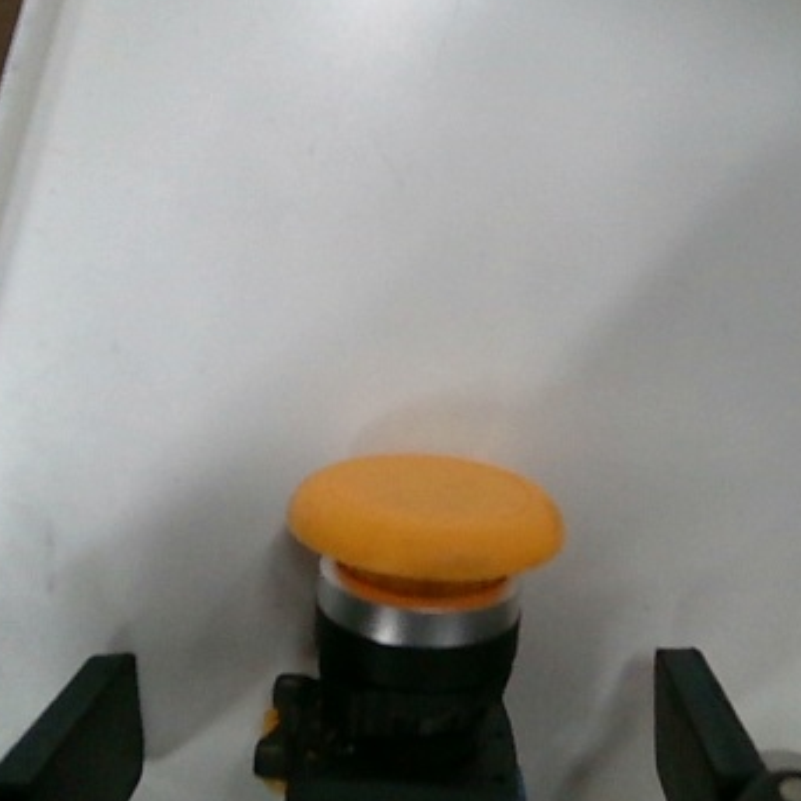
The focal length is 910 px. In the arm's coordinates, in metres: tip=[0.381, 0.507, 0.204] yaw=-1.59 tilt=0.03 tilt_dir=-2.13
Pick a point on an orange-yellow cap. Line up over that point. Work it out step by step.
Orange-yellow cap: at (416, 517)
Where the gripper would land: (396, 668)
Error right in the image ≈ 0.004 m
Error up in the image ≈ 0.042 m
Image right, in the arm's axes = (cos(yaw), sin(yaw)) = (cos(-1.59), sin(-1.59)) = (-0.019, -1.000)
Image up, in the arm's axes = (-sin(yaw), cos(yaw)) = (1.000, -0.019)
Move = error right · image right + error up · image up = 0.004 · (-0.019, -1.000) + 0.042 · (1.000, -0.019) = (0.042, -0.005) m
Goal = tip + move = (0.381, 0.507) + (0.042, -0.005) = (0.423, 0.502) m
Length of the move = √(0.042² + (-0.005)²) = 0.042 m
Lined up to begin with (within 0.02 m)? 0.042 ≥ 0.02, so no
